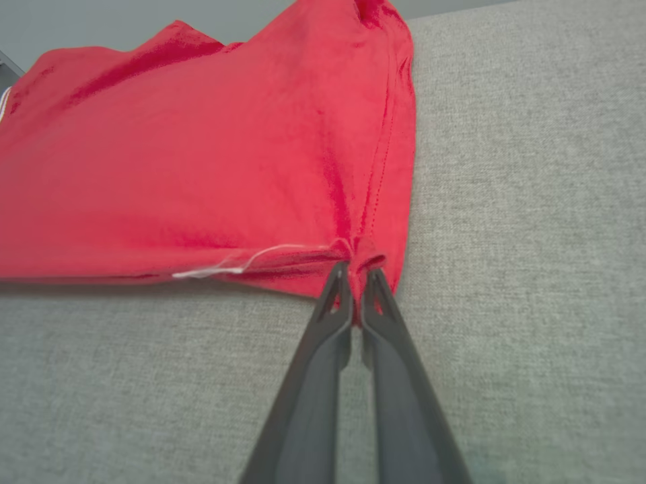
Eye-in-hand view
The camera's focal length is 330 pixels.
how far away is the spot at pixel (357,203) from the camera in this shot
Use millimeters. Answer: 128 millimeters
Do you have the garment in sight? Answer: yes
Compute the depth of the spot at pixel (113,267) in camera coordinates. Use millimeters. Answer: 154 millimeters
